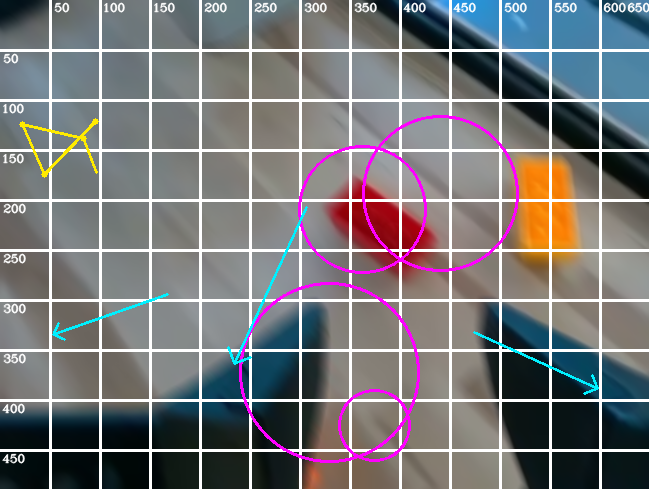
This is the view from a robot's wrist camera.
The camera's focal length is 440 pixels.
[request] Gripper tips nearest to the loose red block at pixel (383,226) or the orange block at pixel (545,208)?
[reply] The loose red block.
